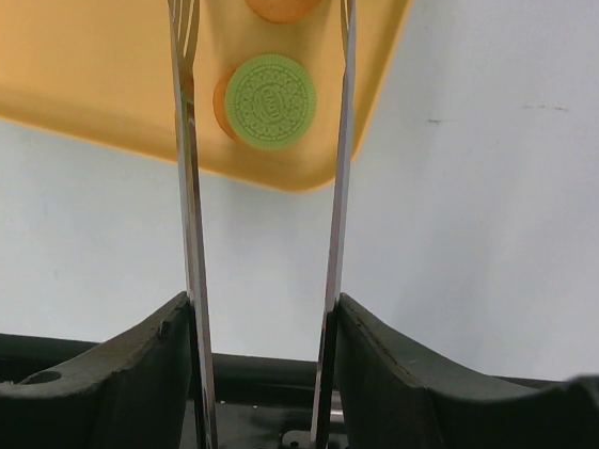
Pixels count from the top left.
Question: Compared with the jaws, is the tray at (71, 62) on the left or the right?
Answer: Left.

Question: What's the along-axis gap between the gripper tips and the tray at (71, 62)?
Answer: About 124 millimetres.

